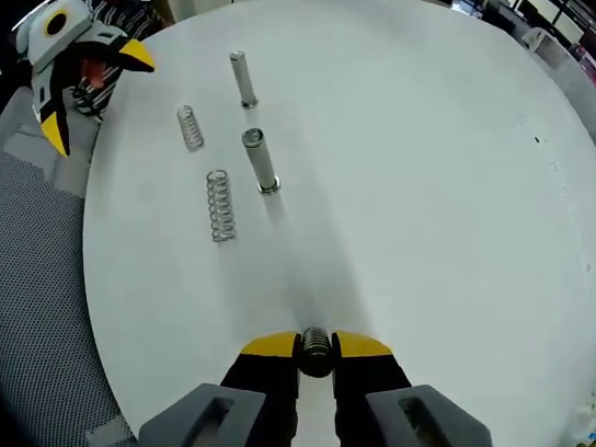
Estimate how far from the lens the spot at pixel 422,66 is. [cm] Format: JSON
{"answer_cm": 21.4}
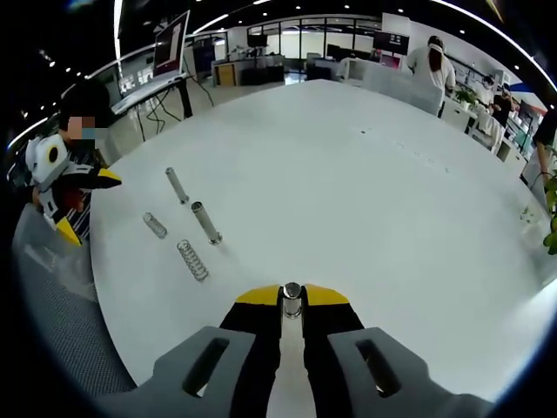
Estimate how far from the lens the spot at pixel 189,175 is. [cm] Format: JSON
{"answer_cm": 28.6}
